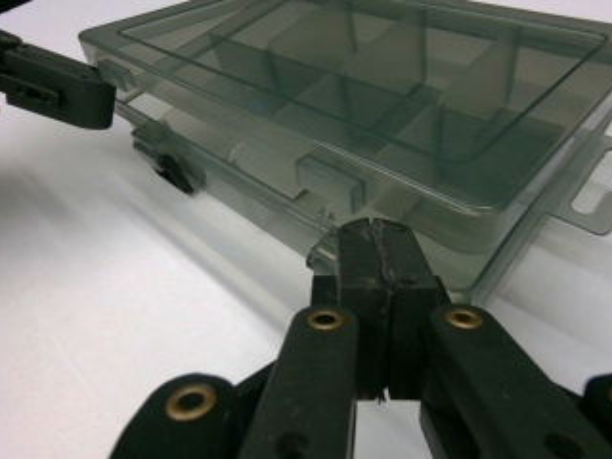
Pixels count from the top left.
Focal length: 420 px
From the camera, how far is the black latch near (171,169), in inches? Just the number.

7.7

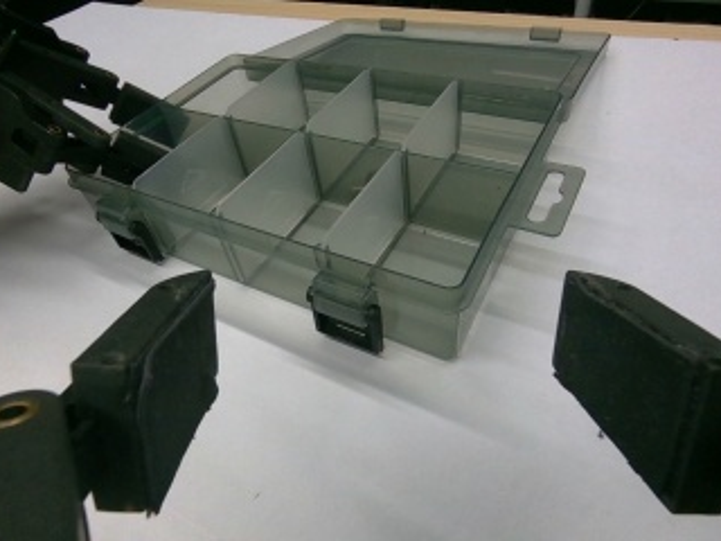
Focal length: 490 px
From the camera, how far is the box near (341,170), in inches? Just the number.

9.0

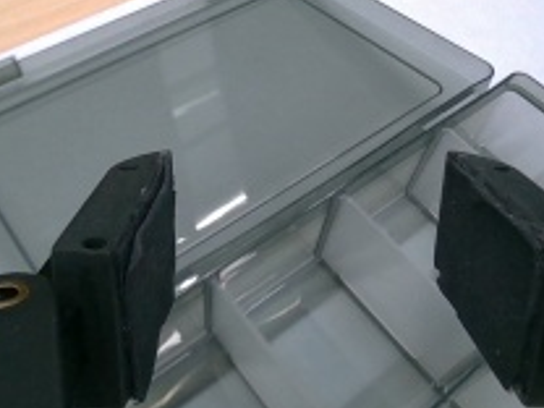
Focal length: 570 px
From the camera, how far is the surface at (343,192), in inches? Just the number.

7.1

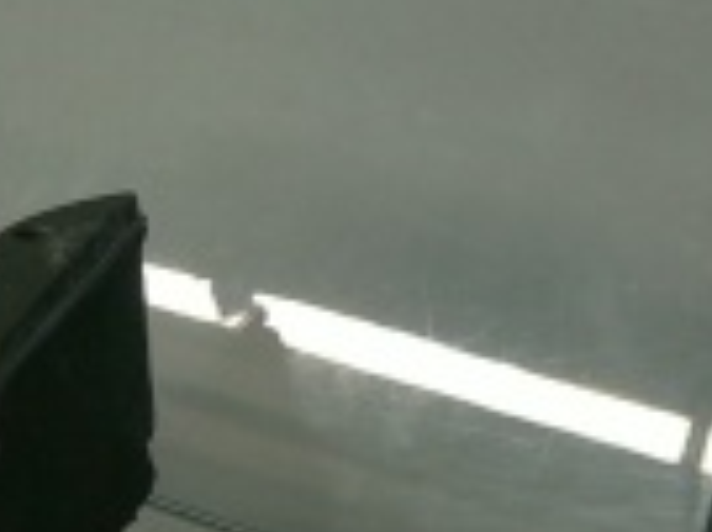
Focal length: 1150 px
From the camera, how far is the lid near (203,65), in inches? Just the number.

5.2

